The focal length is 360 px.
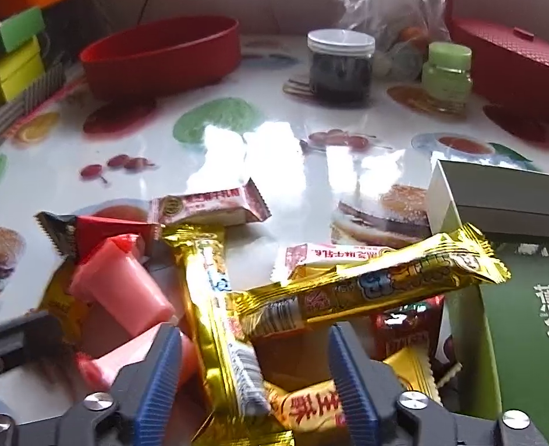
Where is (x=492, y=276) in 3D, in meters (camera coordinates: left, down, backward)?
(-0.092, 0.022, -0.130)

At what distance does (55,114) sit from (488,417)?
49.6 cm

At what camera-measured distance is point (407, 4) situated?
35.8 centimetres

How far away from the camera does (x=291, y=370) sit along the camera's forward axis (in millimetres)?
154

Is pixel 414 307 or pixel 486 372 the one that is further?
pixel 414 307

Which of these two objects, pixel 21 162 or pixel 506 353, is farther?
pixel 21 162

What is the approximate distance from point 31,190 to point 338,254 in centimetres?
26.4

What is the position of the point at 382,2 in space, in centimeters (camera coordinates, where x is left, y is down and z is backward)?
(-13.2, -26.3, -35.6)

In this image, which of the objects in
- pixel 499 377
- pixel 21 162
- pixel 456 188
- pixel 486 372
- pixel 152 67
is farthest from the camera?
pixel 152 67

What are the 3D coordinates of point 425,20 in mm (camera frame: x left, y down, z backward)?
(-189, -250, -364)

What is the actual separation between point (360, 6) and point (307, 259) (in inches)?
13.40

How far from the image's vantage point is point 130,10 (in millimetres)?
558

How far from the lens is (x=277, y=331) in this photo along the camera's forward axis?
152 millimetres

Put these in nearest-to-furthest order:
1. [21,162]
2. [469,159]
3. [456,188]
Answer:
[456,188] → [469,159] → [21,162]

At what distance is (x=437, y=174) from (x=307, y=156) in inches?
4.21

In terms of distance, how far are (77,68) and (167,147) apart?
0.417 meters

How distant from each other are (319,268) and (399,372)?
6.1 centimetres

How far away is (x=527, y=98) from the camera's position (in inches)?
12.95

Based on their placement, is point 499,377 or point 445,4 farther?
point 445,4

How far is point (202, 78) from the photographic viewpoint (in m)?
0.383

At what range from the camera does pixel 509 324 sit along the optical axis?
6.19 inches

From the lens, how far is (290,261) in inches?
7.05

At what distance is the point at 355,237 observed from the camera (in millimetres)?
211
